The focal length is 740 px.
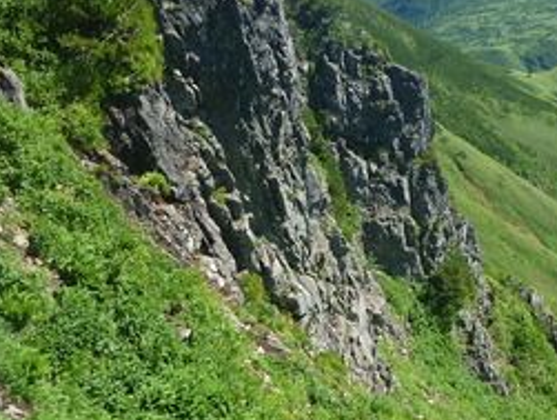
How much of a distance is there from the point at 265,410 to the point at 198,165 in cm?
1284

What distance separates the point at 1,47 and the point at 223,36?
31.5 feet

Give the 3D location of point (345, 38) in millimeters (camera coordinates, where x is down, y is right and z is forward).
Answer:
(-12353, 5019, 54173)

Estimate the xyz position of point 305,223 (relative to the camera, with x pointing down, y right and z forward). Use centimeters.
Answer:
(63, 131, 3350)

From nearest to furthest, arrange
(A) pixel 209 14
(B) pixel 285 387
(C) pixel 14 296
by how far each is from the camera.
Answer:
1. (C) pixel 14 296
2. (B) pixel 285 387
3. (A) pixel 209 14

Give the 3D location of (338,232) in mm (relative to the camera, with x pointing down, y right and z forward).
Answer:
(1164, 3168, 37847)

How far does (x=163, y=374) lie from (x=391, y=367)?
1992 centimetres

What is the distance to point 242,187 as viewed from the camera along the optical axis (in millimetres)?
30414

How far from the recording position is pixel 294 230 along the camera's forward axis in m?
31.7

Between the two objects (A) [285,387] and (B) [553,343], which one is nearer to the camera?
(A) [285,387]

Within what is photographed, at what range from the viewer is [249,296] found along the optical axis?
2352cm

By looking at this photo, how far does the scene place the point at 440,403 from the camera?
108 ft

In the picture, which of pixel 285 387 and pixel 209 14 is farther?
pixel 209 14

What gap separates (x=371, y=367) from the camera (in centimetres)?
2881

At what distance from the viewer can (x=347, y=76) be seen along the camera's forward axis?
172ft

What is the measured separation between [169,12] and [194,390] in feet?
61.6

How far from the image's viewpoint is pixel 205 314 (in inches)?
710

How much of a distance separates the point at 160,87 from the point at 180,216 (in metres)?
5.13

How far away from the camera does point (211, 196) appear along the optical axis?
26420 mm

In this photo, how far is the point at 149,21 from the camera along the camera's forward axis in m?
26.9

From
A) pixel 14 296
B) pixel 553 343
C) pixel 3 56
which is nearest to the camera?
pixel 14 296

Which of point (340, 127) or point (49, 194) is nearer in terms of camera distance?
point (49, 194)

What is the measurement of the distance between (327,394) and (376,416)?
103 inches
